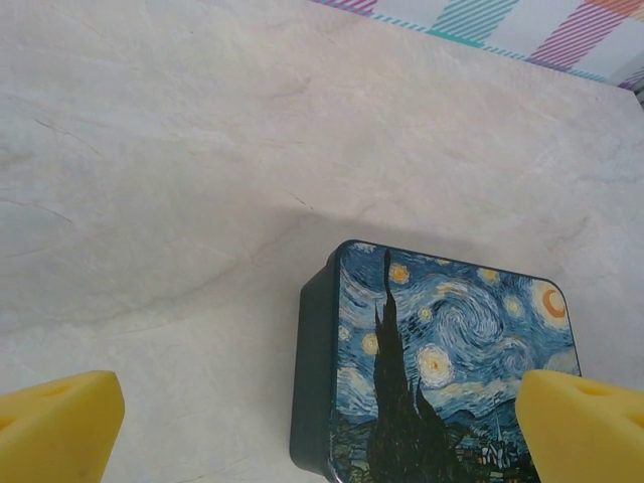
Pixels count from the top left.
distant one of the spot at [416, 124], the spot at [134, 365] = the spot at [416, 124]
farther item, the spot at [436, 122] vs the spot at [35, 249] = the spot at [436, 122]
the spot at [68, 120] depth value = 0.280m
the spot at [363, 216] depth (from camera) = 0.338m
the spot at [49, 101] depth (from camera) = 0.281m
